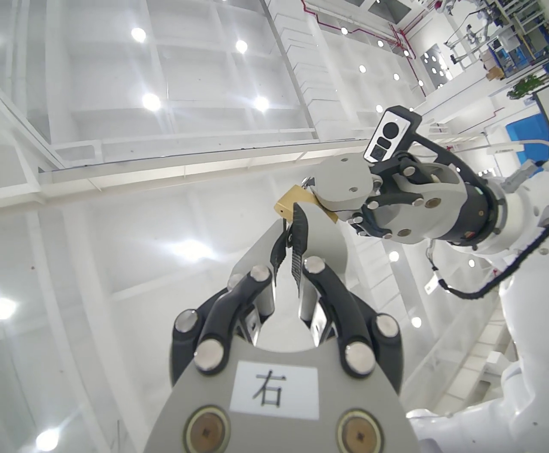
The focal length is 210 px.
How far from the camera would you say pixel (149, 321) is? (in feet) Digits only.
6.7
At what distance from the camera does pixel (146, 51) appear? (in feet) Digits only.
8.4
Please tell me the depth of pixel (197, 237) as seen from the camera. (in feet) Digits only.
7.9
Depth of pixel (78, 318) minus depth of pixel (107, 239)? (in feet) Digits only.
-1.1
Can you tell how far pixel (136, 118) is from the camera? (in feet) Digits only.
7.8
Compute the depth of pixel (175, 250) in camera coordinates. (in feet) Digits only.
7.5
